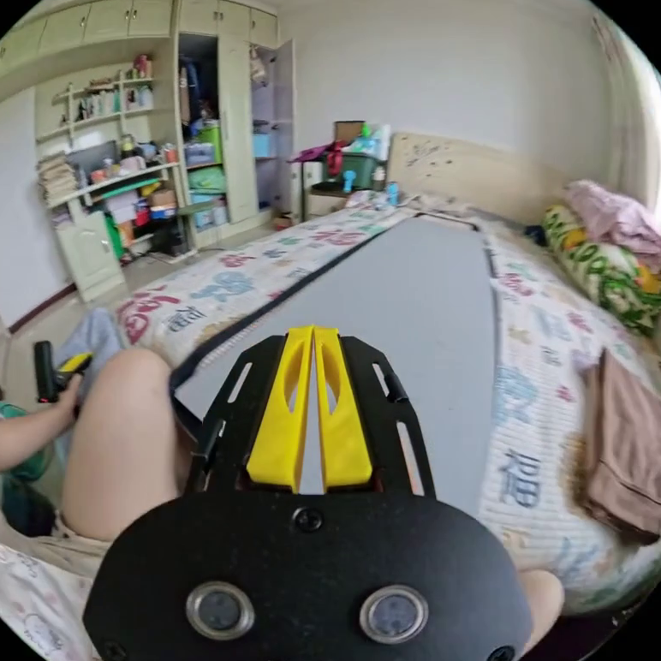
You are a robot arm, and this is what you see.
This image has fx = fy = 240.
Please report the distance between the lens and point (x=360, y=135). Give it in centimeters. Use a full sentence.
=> The range from the camera to point (x=360, y=135) is 244 centimetres.
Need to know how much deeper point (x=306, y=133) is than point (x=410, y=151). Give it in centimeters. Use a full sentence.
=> Along the optical axis, point (x=306, y=133) is offset behind point (x=410, y=151) by 41 centimetres.
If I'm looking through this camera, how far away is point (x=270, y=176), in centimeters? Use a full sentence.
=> In this image, the depth of point (x=270, y=176) is roughly 344 centimetres.
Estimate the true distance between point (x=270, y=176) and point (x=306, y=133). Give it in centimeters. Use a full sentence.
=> The 3D distance between point (x=270, y=176) and point (x=306, y=133) comes to 96 centimetres.
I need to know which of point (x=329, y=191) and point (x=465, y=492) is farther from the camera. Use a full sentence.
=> Seen from the camera, of point (x=329, y=191) and point (x=465, y=492) the further one is point (x=329, y=191).
